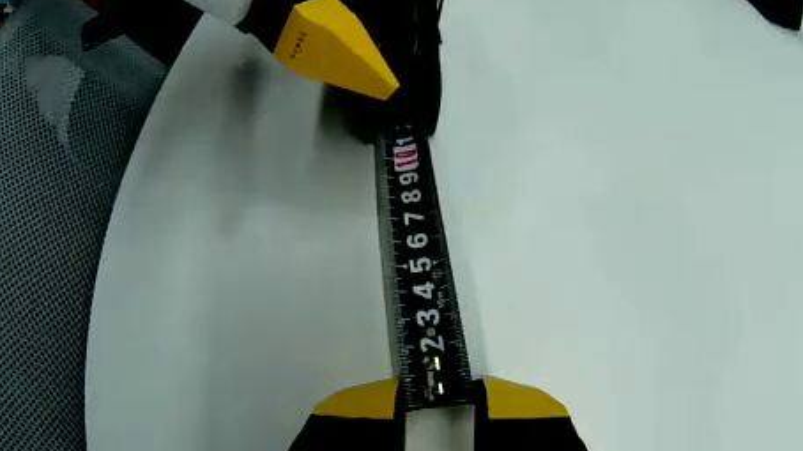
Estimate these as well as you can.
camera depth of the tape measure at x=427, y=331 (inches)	4.5
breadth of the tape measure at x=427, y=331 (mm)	22
